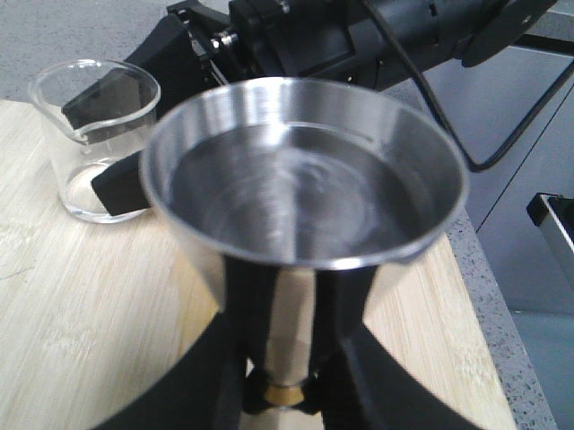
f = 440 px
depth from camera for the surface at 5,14 It's 0.401 metres away.
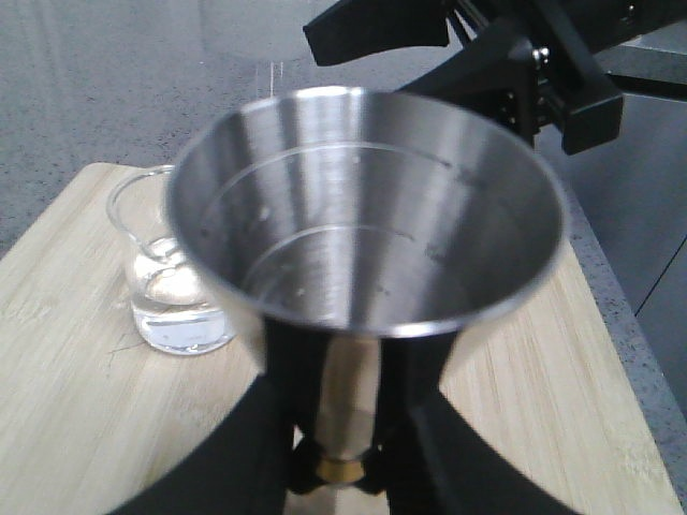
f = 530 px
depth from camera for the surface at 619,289 It's 0.310 metres away.
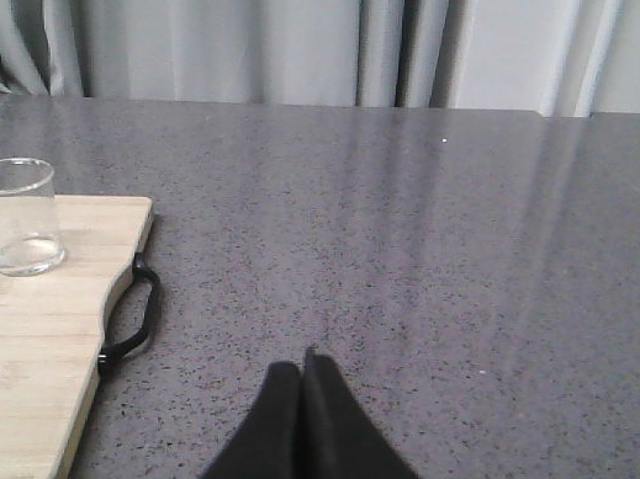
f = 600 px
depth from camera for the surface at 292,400 It's 0.095 metres away.
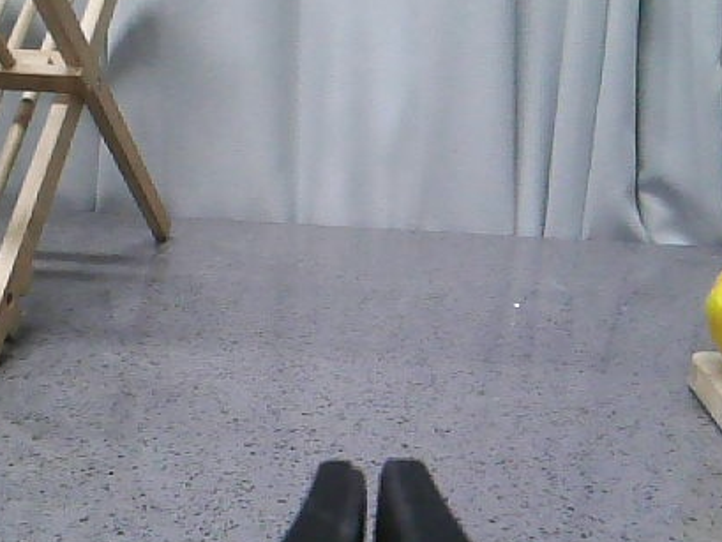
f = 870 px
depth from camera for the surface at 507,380 It's 0.451 metres away.
